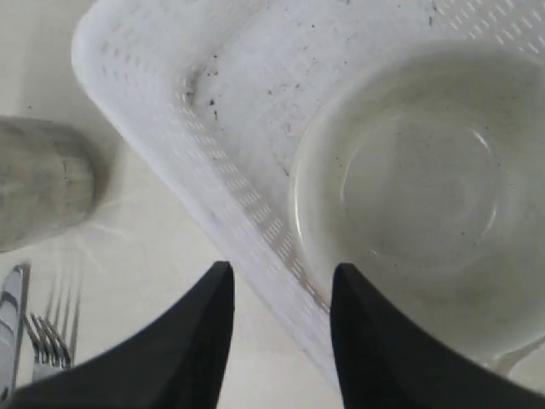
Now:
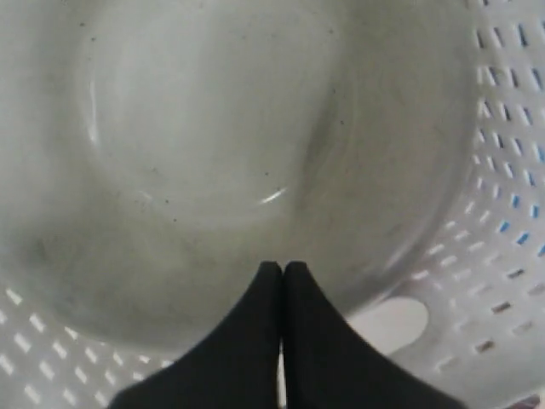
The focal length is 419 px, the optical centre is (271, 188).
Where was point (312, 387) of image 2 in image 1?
on the gripper
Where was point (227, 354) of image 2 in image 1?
on the gripper
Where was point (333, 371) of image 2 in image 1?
on the gripper
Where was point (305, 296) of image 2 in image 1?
on the gripper
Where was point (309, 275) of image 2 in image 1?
on the gripper
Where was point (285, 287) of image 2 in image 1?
on the gripper
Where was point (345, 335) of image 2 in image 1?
on the gripper
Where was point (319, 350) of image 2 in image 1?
on the gripper
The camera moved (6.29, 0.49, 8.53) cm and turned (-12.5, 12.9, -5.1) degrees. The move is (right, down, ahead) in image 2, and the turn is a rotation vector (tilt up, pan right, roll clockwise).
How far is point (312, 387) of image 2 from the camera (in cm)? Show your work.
Same point in image 1: it moves with the camera, so can't triangulate
Depth by eye ≈ 6.0 cm
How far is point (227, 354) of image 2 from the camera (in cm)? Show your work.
Same point in image 1: it moves with the camera, so can't triangulate
Depth by eye ≈ 7.1 cm
